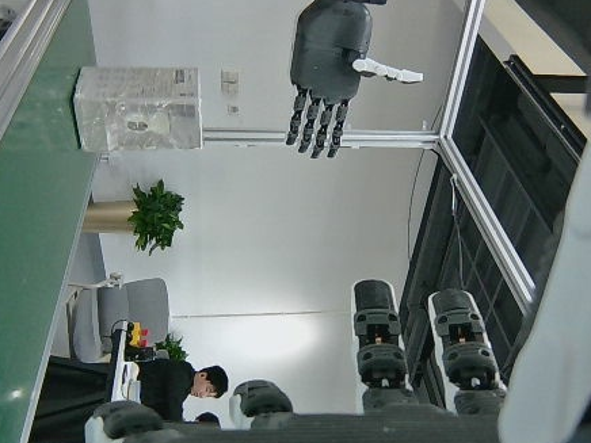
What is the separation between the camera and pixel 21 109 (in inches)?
23.73

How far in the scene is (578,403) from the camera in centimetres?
10.0

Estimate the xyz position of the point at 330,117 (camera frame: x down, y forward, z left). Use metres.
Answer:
(-0.134, 0.812, -0.045)

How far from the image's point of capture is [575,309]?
103 mm

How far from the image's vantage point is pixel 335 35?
74.8 centimetres

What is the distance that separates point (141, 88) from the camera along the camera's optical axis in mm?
887

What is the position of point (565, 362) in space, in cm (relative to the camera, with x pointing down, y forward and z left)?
(2.4, 10.3, -4.5)

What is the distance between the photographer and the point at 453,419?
0.431ft

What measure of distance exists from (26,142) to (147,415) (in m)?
0.474

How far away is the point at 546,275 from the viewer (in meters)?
0.113

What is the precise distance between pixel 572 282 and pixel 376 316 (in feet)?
0.474

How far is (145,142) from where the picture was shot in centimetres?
90.1

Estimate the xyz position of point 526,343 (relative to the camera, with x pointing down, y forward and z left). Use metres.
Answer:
(0.022, 0.113, -0.042)

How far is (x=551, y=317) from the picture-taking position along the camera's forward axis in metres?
0.108

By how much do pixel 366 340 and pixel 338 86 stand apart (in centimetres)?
58.9
